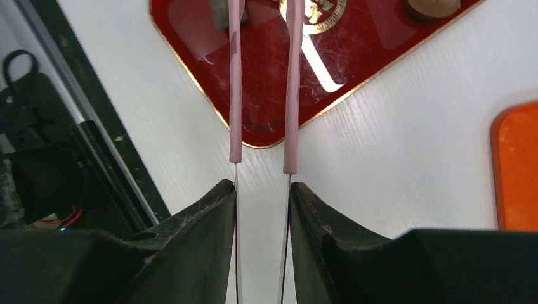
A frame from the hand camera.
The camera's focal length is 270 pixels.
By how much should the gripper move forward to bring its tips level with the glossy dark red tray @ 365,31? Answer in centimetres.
13.8 centimetres.
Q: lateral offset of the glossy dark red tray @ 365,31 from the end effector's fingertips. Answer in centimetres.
8.3 centimetres right.
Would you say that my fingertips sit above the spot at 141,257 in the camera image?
Yes.
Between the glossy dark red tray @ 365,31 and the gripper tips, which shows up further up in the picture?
The glossy dark red tray @ 365,31.
